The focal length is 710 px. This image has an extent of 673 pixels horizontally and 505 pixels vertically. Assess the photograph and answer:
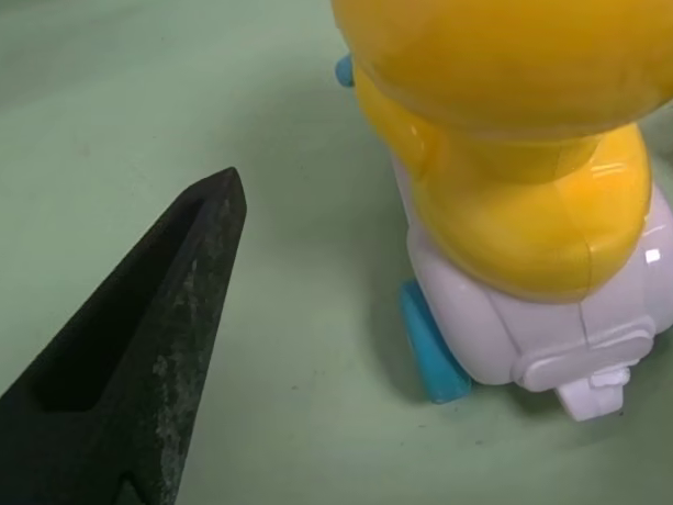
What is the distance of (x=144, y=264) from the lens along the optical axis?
100 mm

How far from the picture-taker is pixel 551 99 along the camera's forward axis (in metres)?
0.068

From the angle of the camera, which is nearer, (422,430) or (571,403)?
(571,403)

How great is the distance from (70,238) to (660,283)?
0.137 metres

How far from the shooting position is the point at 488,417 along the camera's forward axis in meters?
0.145

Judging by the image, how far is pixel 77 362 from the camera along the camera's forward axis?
0.087 meters

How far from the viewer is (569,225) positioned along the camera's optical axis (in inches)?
4.09

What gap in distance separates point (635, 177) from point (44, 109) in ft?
0.529

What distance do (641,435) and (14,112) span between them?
178 millimetres

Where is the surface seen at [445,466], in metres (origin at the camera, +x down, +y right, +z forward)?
(0.043, 0.022, 0.142)

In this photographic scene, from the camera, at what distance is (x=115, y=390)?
82mm

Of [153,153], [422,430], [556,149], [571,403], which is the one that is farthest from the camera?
[153,153]

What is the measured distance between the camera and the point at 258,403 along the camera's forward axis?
0.156 m

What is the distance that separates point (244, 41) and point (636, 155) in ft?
0.420

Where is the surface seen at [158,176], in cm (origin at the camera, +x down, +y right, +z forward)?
(-1.9, -4.4, 18.7)

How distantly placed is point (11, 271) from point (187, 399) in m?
0.102

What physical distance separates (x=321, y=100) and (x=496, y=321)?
9.3 centimetres

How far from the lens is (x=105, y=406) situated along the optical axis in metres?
0.080

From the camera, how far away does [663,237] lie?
118 mm

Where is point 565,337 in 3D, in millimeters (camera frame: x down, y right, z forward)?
(14, 39, 116)

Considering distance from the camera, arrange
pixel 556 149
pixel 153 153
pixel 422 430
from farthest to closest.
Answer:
pixel 153 153, pixel 422 430, pixel 556 149

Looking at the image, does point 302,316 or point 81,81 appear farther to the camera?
point 81,81

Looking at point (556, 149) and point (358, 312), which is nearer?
point (556, 149)
